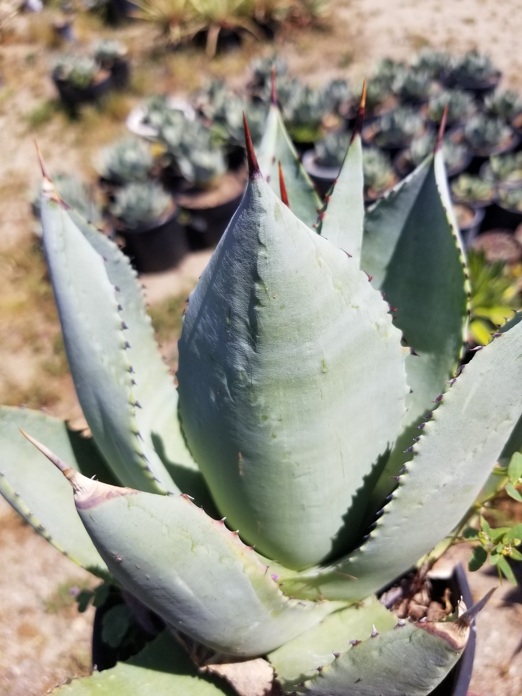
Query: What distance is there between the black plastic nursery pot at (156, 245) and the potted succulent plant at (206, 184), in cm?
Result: 18.1
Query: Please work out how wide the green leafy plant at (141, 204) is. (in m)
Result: 0.124
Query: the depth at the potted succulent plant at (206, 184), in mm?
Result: 1794
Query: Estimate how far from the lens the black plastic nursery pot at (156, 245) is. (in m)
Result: 1.726
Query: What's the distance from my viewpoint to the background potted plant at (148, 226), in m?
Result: 1.697
